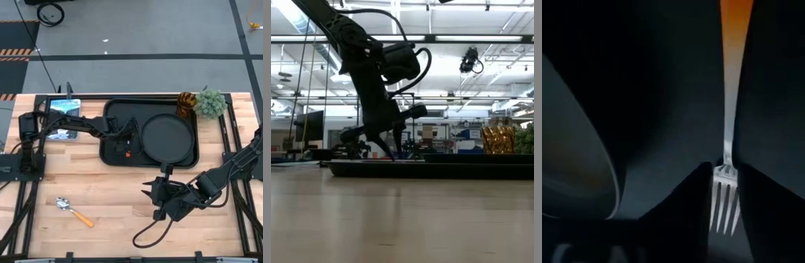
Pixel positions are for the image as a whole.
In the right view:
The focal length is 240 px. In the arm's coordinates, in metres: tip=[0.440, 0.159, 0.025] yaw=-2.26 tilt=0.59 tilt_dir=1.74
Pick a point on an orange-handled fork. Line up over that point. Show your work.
Orange-handled fork: pixel (729, 131)
Spot straight below the gripper: (747, 135)
Error right in the picture ≈ -0.011 m
Error up in the picture ≈ 0.000 m
Picture right, in the arm's axes = (cos(yaw), sin(yaw)) = (cos(-2.26), sin(-2.26)) = (-0.636, -0.772)
Picture up, in the arm's axes = (-sin(yaw), cos(yaw)) = (0.772, -0.636)
Move = error right × picture right + error up × picture up = -0.011 × (-0.636, -0.772) + 0.000 × (0.772, -0.636) = (0.007, 0.008) m
New position = tip + move = (0.440, 0.159) + (0.007, 0.008) = (0.447, 0.167) m
Distance to move = √(0.007² + 0.008²) = 0.011 m
Lined up already (within 0.02 m)? 0.011 < 0.02, so yes
